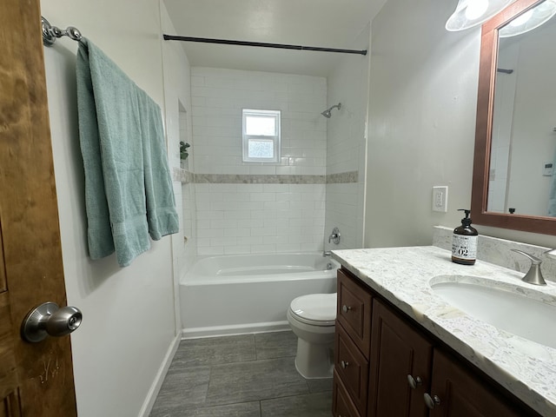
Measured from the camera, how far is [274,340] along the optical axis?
75.4 inches

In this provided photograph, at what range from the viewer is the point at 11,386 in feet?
1.25

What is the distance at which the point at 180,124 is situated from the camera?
2322 mm

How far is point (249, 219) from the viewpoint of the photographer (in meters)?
2.82

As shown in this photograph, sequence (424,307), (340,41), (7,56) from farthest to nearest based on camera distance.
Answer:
(340,41) > (424,307) > (7,56)

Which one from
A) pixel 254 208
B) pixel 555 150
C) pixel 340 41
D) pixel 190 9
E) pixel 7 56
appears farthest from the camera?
pixel 254 208

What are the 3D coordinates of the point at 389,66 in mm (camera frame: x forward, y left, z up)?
(1593, -769, 978)

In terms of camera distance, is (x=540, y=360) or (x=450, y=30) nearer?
(x=540, y=360)

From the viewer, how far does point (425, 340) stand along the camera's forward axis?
57 cm

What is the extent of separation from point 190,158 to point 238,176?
560 mm

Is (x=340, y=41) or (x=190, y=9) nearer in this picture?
(x=190, y=9)

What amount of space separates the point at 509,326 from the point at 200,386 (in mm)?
1619

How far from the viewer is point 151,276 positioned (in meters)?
1.39

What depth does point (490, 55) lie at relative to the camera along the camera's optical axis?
94 cm

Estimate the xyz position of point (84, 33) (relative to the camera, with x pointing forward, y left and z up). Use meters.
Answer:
(0.82, 0.69, 0.62)

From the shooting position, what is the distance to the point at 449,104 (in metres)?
1.14

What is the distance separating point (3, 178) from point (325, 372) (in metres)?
1.81

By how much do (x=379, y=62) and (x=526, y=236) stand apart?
1473 millimetres

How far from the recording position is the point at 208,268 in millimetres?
2623

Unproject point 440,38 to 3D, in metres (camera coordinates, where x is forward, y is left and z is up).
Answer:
(1.17, -0.83, 0.86)

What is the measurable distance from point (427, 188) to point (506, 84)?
1.76ft

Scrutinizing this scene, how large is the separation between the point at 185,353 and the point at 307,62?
291 centimetres

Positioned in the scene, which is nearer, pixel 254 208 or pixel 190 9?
pixel 190 9
